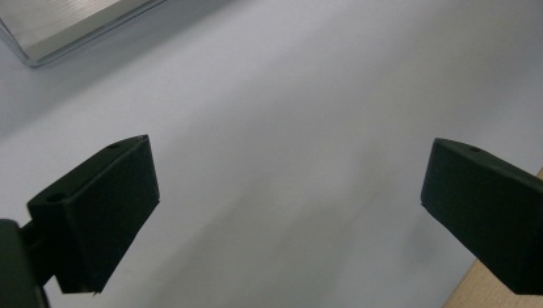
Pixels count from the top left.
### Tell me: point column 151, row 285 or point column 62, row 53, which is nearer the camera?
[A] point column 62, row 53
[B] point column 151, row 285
[B]

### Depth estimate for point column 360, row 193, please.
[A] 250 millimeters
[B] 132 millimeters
[B]

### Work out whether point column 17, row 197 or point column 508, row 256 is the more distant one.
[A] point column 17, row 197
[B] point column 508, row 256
[A]

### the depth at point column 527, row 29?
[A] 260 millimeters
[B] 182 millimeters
[B]

